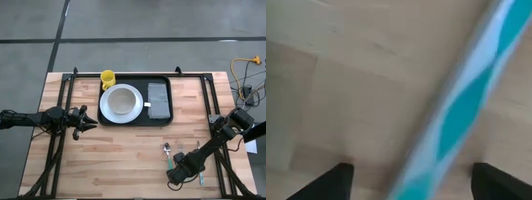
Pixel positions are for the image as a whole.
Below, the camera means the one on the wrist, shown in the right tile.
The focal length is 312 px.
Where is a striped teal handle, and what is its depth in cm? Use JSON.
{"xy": [470, 110], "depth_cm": 9.8}
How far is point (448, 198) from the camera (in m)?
0.125
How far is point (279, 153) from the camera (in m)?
0.109
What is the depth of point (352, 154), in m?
0.111
